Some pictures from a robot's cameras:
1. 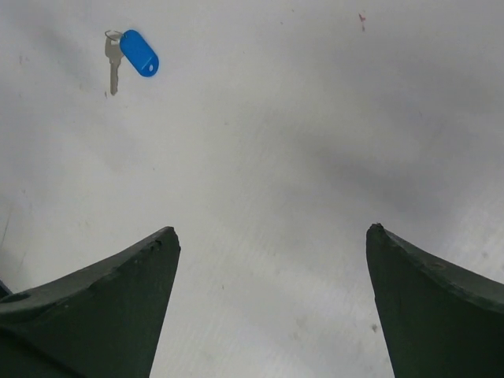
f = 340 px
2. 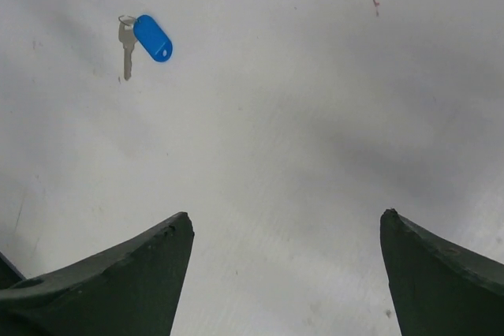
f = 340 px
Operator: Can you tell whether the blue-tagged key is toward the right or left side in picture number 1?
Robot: left
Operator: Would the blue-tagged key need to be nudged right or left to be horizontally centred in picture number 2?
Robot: right
